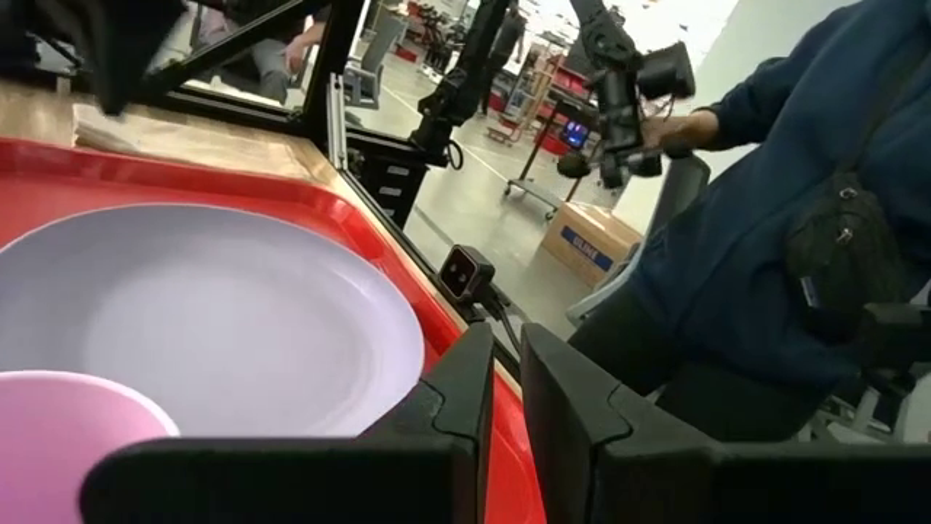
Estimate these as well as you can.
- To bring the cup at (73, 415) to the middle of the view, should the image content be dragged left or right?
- Right.
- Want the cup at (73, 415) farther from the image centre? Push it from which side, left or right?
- Right.
